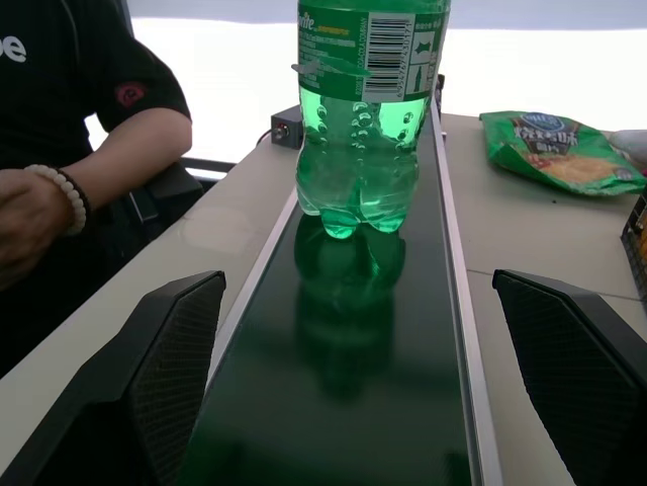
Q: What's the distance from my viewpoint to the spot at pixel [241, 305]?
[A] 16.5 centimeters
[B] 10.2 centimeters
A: [A] 16.5 centimeters
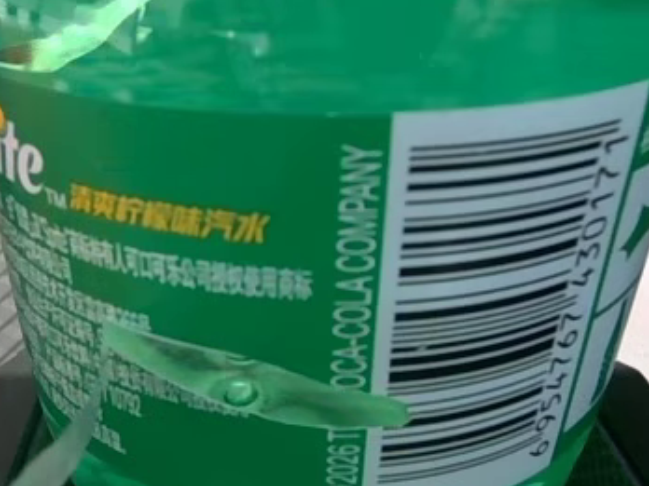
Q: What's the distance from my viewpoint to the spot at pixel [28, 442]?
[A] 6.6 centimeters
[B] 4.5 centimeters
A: [A] 6.6 centimeters
